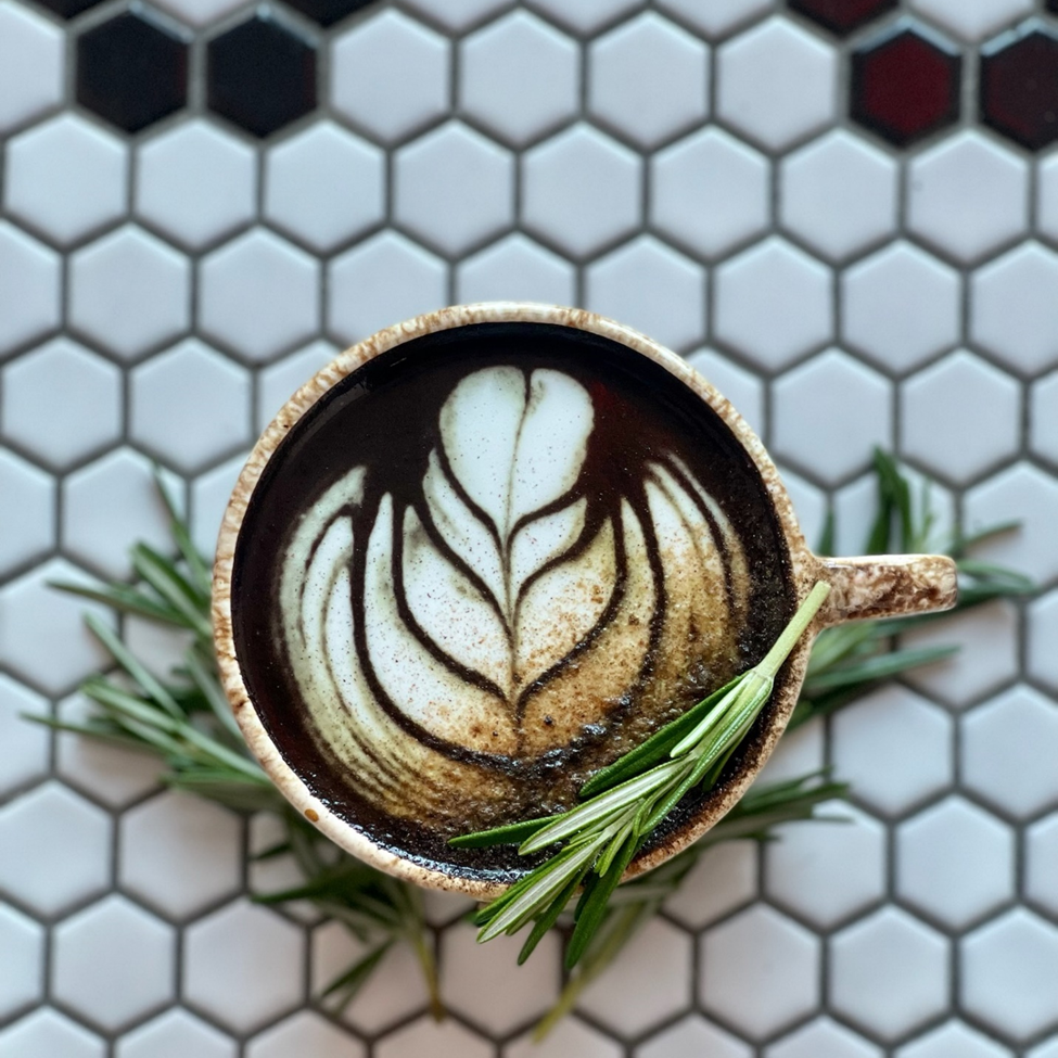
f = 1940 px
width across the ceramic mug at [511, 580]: 10 cm
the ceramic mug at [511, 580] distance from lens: 35 cm
